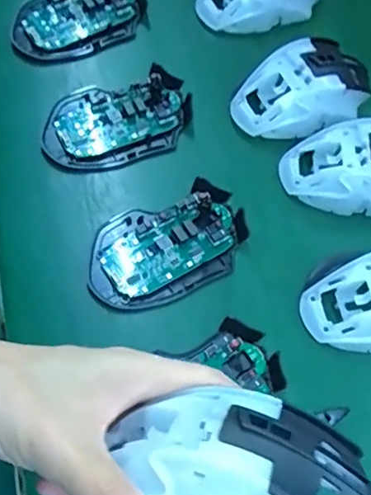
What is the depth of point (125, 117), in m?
0.392
